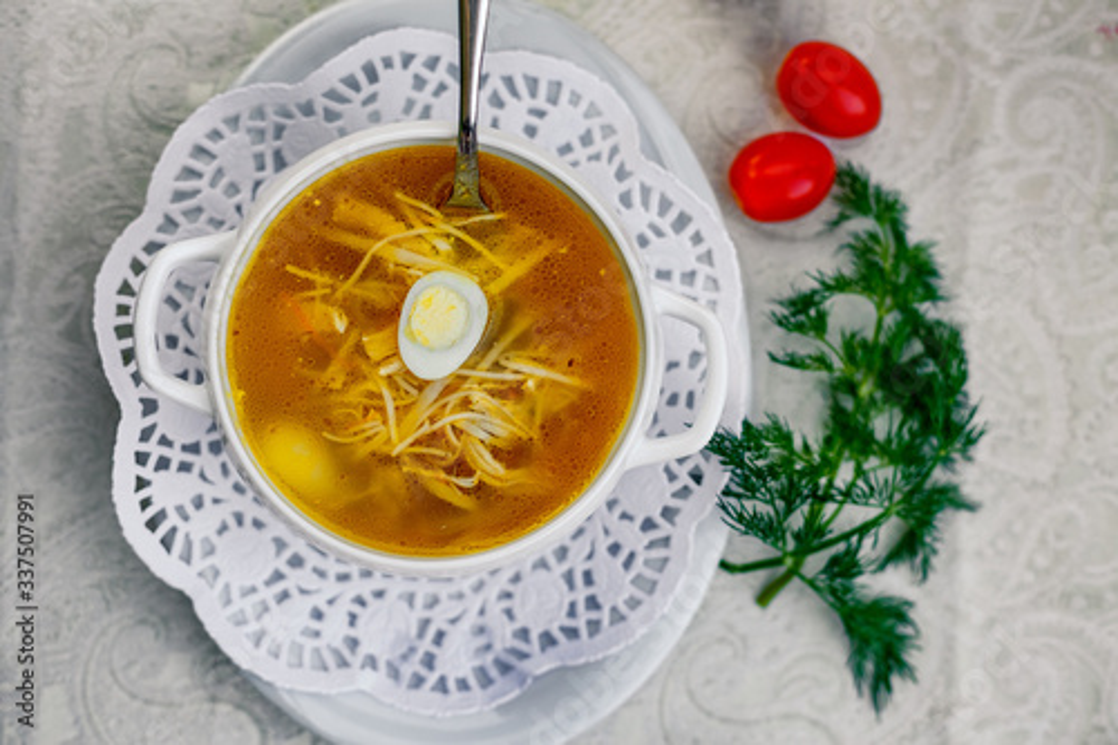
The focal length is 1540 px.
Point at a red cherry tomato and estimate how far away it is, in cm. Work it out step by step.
Location: (781, 175)
Edges: (734, 191), (832, 159)
Size in pixels = √((832 − 734)² + (191 − 159)²) = 103 px
Physical size ≈ 3.2 cm
Depth = focal length × physical size / size in pixels = 1540 × 3.2 / 103 = 47.8 cm
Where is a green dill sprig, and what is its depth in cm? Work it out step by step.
Location: (859, 437)
Edges: (859, 692), (882, 191)
Size in pixels = √((882 − 859)² + (692 − 191)²) = 502 px
Physical size ≈ 15.9 cm
Depth = focal length × physical size / size in pixels = 1540 × 15.9 / 502 = 48.8 cm
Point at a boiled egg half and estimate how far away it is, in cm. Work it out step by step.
Location: (441, 323)
Edges: (419, 376), (459, 276)
Size in pixels = √((459 − 419)² + (376 − 276)²) = 108 px
Physical size ≈ 2.8 cm
Depth = focal length × physical size / size in pixels = 1540 × 2.8 / 108 = 39.9 cm
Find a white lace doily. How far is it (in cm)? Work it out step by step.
Location: (316, 587)
Edges: (403, 30), (403, 708)
Size in pixels = 708 − 30 = 678 px
Physical size ≈ 19.1 cm
Depth = focal length × physical size / size in pixels = 1540 × 19.1 / 678 = 43.4 cm
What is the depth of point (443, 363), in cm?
39.4
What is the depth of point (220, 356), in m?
0.39
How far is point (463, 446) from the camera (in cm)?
39.3
